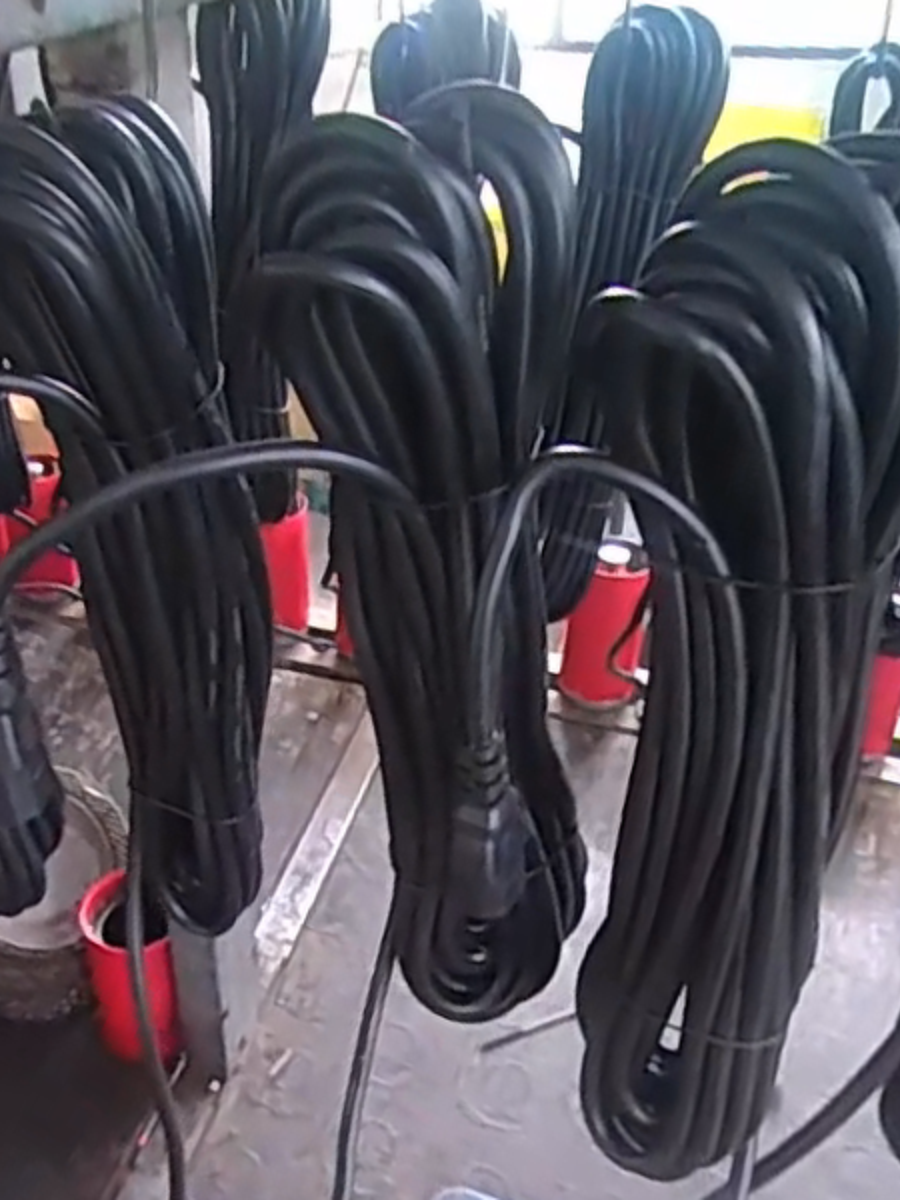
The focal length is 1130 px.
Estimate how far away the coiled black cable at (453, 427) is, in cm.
35.8
